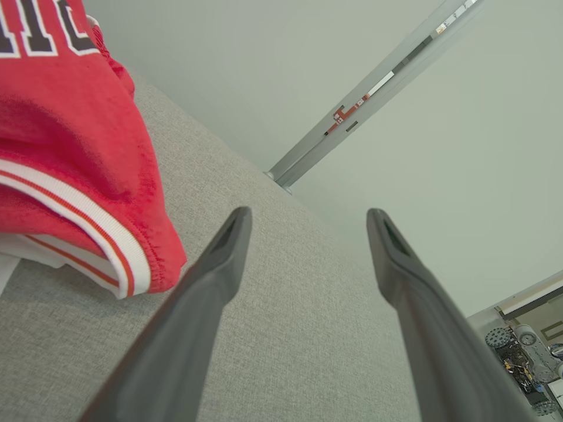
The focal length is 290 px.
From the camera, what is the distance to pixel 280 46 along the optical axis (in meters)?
0.608

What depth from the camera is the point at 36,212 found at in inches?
5.19

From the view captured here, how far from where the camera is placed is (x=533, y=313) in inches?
150.42

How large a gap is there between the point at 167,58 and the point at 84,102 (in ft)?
1.953

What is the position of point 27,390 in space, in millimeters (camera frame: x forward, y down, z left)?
(145, 91, 128)

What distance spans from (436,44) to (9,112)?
730 millimetres

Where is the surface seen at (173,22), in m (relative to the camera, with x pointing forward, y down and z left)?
(0.592, -0.398, 0.228)

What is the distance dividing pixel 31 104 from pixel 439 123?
2.558 feet

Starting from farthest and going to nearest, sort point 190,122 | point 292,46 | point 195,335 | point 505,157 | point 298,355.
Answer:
1. point 505,157
2. point 292,46
3. point 190,122
4. point 298,355
5. point 195,335

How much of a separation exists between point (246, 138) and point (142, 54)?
0.293 meters

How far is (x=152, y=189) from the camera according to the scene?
18.1 cm

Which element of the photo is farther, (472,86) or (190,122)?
(472,86)

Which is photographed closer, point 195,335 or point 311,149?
point 195,335

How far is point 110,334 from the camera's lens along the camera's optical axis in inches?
7.20

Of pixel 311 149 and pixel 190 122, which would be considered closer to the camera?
pixel 190 122

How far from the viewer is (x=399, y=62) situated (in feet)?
2.016

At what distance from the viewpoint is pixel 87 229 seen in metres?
0.145

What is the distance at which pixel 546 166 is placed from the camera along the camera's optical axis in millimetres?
740

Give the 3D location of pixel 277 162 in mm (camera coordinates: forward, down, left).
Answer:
(774, -134, 11)

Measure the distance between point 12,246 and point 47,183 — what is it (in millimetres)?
66

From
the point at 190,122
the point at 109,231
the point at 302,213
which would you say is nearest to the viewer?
the point at 109,231

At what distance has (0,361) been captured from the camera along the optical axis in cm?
14.4

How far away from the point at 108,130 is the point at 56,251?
79 millimetres
